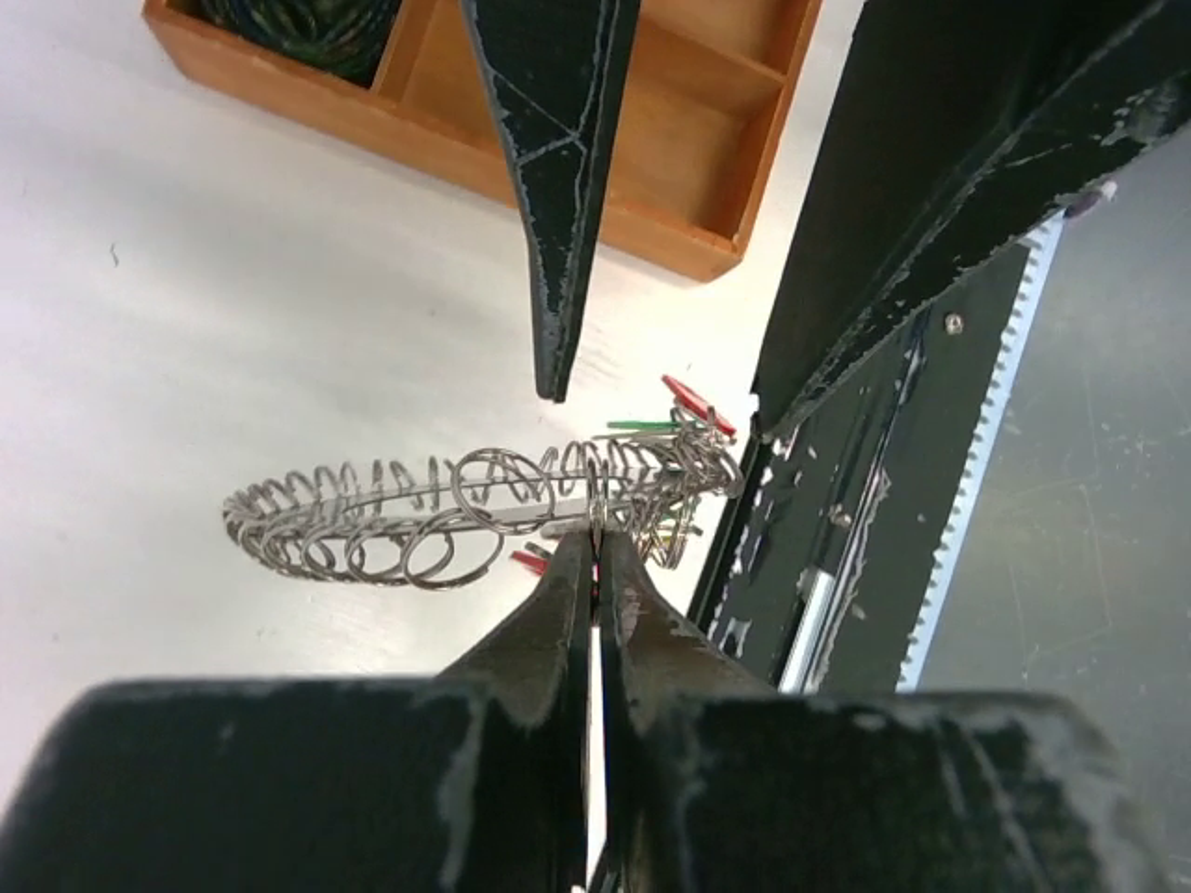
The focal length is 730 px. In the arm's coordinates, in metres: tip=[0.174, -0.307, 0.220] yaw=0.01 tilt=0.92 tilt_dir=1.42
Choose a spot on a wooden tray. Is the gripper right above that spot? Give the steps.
Wooden tray: at (713, 73)
Where the gripper would land: (513, 494)
Gap right in the image ≈ 0.092 m
Gap up in the image ≈ 0.198 m
Image right, in the arm's axes = (cos(yaw), sin(yaw)) = (cos(0.01), sin(0.01)) = (1.000, 0.010)
Image up, in the arm's axes = (-sin(yaw), cos(yaw)) = (-0.010, 1.000)
Move = gap right × image right + gap up × image up = 0.092 × (1.000, 0.010) + 0.198 × (-0.010, 1.000) = (0.090, 0.199) m
Goal = tip + move = (0.174, -0.307) + (0.090, 0.199) = (0.264, -0.108) m
Distance to move = √(0.090² + 0.199²) = 0.218 m
Lined up (within 0.02 m)? 0.218 ≥ 0.02, so no
